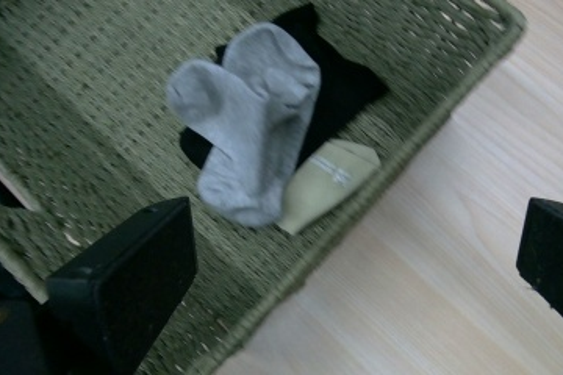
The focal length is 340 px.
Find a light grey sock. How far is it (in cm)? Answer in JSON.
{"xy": [244, 103], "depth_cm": 22.7}
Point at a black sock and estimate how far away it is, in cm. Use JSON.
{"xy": [352, 88], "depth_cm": 27.1}
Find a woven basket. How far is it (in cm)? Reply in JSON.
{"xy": [91, 160], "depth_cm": 29.7}
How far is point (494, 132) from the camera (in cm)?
27.7
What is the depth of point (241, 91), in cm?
22.5
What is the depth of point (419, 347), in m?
0.26
